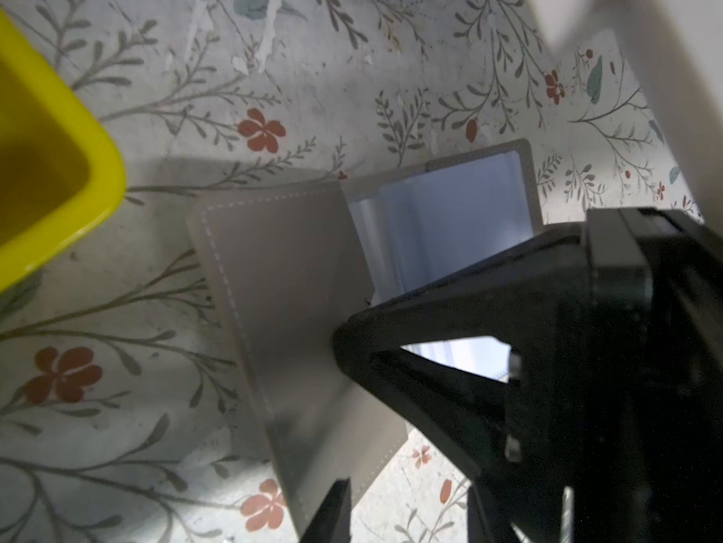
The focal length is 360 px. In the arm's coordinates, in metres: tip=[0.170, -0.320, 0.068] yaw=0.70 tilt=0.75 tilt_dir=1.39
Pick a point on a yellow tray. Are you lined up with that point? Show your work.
Yellow tray: at (26, 183)
Spot straight below the gripper: (343, 454)
Offset right in the image: about -0.078 m
Offset up in the image: about 0.079 m
Image right, in the arm's axes = (cos(yaw), sin(yaw)) = (cos(0.70), sin(0.70)) = (0.765, 0.644)
Image up, in the arm's axes = (-sin(yaw), cos(yaw)) = (-0.644, 0.765)
Move = offset right * image right + offset up * image up = -0.078 * (0.765, 0.644) + 0.079 * (-0.644, 0.765) = (-0.111, 0.010) m
Goal = tip + move = (0.170, -0.320) + (-0.111, 0.010) = (0.059, -0.310) m
Distance to move = sqrt((-0.111)^2 + 0.010^2) = 0.111 m
Lined up (within 0.02 m)? 0.111 >= 0.02, so no
